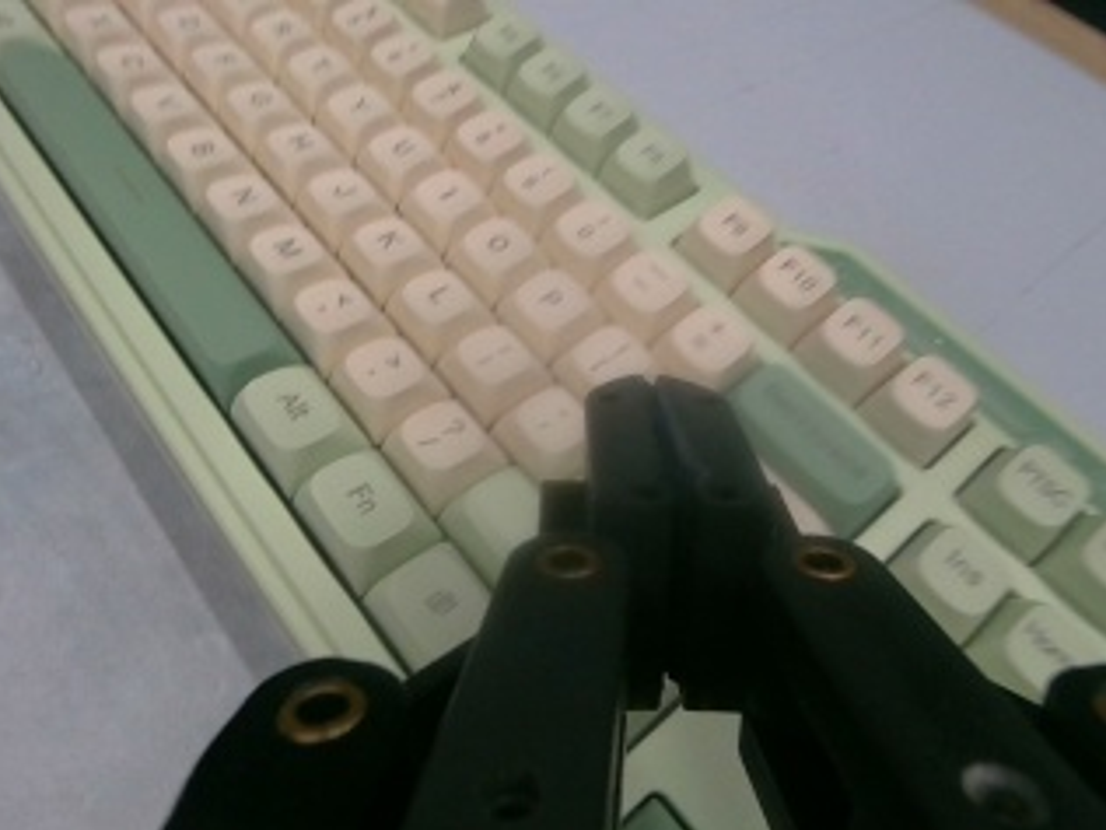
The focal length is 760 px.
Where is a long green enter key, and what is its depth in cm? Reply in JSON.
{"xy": [813, 450], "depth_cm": 14.6}
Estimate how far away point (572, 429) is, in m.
0.145
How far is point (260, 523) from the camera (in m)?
0.135
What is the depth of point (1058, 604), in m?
0.140
